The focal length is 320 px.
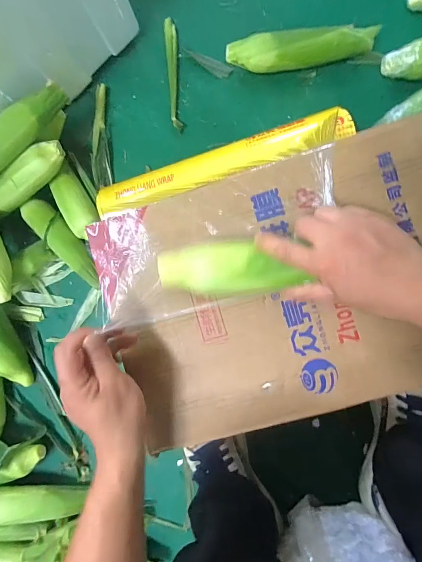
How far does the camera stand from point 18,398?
62.0 centimetres

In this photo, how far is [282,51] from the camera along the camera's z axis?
1.741 feet

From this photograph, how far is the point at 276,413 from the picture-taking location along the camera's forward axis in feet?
1.228

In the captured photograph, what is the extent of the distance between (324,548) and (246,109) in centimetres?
71.0

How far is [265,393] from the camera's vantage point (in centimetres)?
37.4

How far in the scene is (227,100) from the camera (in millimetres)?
581

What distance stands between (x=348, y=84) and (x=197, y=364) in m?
0.552

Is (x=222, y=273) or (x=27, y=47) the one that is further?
(x=27, y=47)

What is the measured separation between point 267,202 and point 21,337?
0.547 m

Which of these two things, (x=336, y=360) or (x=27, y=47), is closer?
(x=336, y=360)

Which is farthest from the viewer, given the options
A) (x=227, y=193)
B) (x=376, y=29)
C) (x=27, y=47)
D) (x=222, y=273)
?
(x=376, y=29)

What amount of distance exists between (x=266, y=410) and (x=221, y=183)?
279 mm

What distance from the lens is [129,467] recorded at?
1.008 ft

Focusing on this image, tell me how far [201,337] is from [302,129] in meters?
0.338

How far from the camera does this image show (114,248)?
38.2 centimetres

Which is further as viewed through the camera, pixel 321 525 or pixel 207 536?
pixel 321 525

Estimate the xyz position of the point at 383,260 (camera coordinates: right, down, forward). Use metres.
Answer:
(0.146, -0.018, 0.267)

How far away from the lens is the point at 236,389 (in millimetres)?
378

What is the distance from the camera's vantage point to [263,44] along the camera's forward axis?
532 millimetres

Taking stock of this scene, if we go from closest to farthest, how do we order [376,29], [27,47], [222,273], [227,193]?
[222,273], [227,193], [27,47], [376,29]

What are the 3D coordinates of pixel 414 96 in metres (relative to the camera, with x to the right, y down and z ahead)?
(0.326, -0.296, 0.506)

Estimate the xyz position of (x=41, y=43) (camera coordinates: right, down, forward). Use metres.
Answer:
(-0.254, -0.357, 0.473)

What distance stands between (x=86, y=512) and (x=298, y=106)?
658mm
